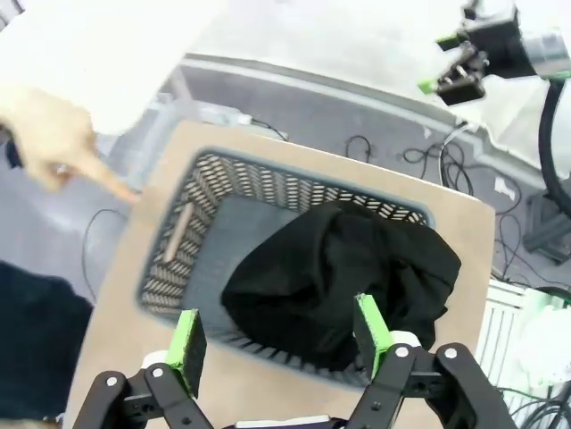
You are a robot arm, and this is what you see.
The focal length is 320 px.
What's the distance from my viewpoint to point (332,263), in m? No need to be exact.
~0.28 m
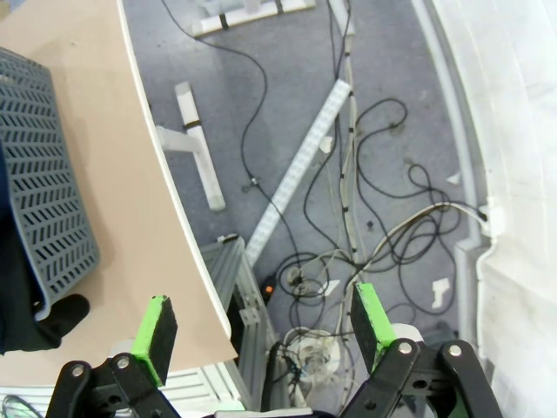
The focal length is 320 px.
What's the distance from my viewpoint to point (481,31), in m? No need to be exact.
~0.83 m
